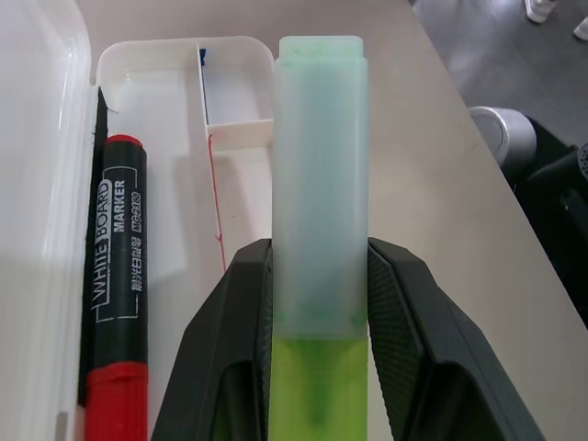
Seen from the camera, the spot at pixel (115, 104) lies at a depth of 177 mm.
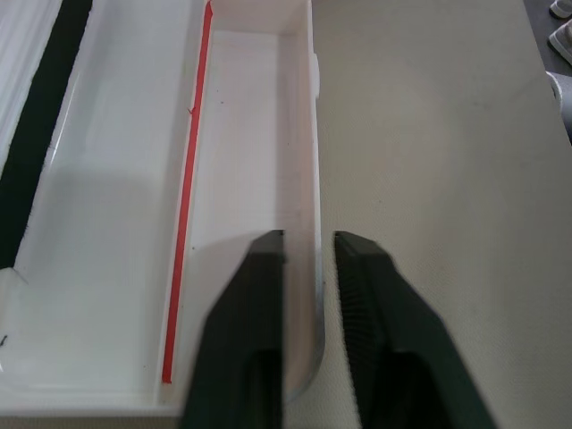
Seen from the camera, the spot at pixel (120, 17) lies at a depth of 136 mm.
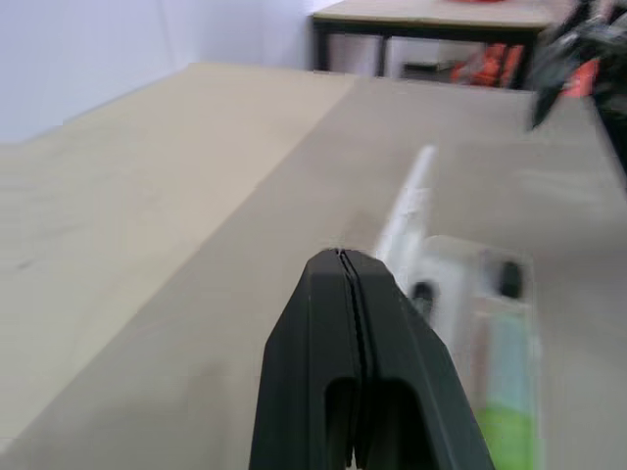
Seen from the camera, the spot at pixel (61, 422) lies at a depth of 226 mm.
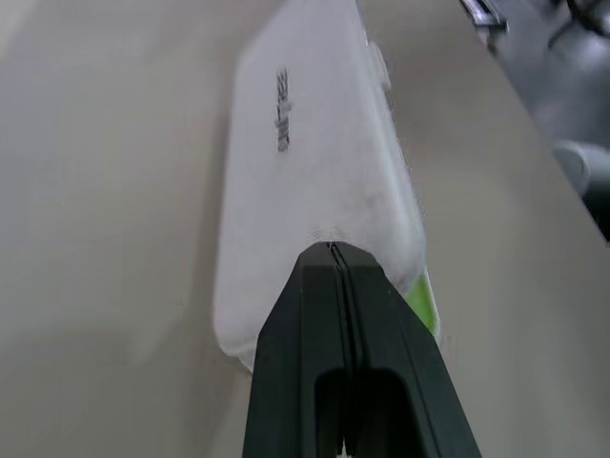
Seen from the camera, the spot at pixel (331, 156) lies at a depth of 129 mm.
